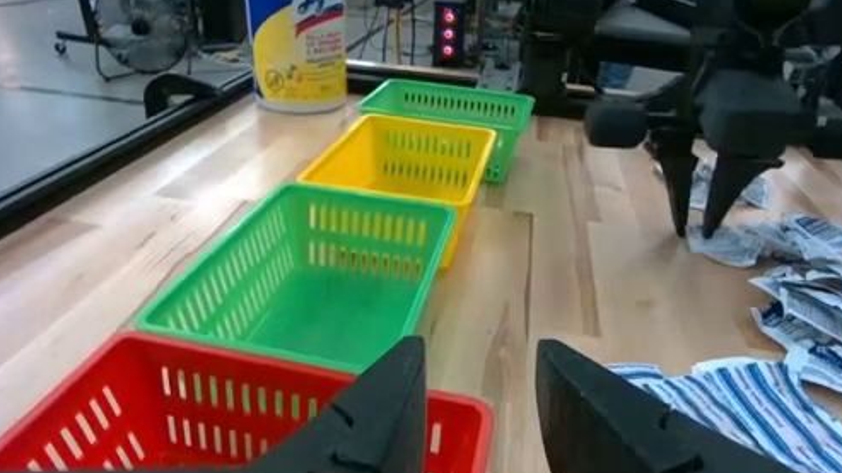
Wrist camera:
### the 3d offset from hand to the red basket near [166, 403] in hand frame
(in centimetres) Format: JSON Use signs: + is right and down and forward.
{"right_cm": -12.5, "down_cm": 8.0, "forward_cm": 10.3}

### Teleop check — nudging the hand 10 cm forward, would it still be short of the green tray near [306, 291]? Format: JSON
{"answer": true}

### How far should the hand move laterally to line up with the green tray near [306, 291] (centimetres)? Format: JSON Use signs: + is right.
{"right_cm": -9.3}

